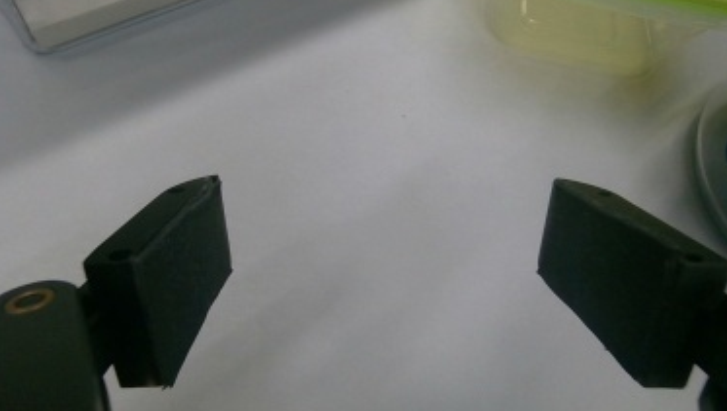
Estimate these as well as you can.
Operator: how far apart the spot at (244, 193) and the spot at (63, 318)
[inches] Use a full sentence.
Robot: The spot at (244, 193) and the spot at (63, 318) sit about 4.1in from each other.
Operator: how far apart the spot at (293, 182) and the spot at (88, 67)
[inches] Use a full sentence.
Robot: The spot at (293, 182) and the spot at (88, 67) sit about 4.1in from each other.
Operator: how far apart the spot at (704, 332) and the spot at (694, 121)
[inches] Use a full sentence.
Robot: The spot at (704, 332) and the spot at (694, 121) sit about 7.2in from each other.
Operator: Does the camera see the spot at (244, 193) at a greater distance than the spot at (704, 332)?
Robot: yes
